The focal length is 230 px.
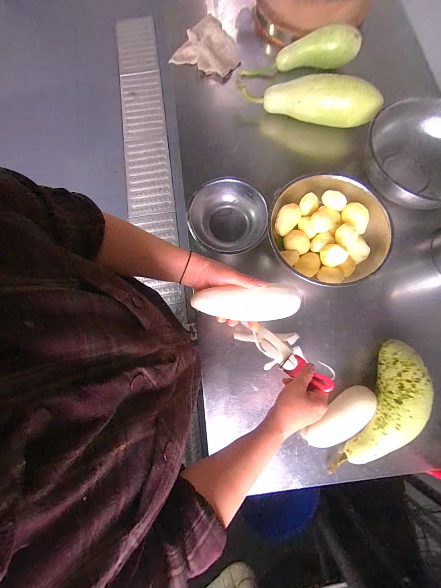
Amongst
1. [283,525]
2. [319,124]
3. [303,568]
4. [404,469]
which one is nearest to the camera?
[404,469]

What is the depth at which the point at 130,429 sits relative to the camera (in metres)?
0.194

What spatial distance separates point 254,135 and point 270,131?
0.048 metres

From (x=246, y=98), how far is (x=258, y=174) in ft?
0.667

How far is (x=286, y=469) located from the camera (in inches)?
17.95

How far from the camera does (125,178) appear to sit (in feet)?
5.253

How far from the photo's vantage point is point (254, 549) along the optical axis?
935 millimetres

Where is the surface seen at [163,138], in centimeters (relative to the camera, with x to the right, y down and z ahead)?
(-40.5, -110.0, 165.6)

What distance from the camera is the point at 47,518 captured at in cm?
13.9

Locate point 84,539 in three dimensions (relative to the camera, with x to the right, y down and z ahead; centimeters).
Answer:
(-8.9, 16.1, 15.4)

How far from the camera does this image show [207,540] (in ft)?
0.862

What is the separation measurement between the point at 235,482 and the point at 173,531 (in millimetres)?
85

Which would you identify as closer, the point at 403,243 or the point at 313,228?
the point at 313,228

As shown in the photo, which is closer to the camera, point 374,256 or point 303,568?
point 374,256

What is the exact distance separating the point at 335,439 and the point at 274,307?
29.0cm

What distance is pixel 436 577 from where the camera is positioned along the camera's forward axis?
65.2cm

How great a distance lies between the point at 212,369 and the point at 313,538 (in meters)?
0.948

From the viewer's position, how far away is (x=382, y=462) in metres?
0.456

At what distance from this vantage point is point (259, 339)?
0.509 m

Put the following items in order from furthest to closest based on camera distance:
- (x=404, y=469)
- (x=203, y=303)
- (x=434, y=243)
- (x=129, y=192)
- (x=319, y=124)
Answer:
(x=129, y=192) → (x=319, y=124) → (x=434, y=243) → (x=404, y=469) → (x=203, y=303)

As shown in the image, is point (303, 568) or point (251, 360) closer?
point (251, 360)

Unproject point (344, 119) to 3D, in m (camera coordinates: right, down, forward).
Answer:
(0.328, -0.459, 0.617)

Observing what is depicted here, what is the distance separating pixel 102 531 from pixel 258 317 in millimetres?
292
